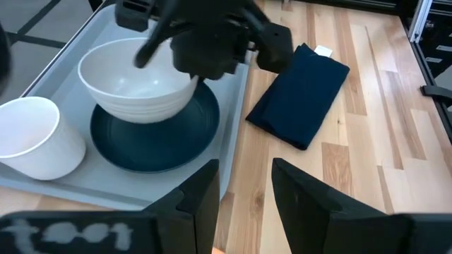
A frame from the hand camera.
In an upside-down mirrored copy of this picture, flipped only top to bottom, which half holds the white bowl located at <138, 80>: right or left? Left.
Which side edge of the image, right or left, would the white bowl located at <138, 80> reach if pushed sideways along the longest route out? Right.
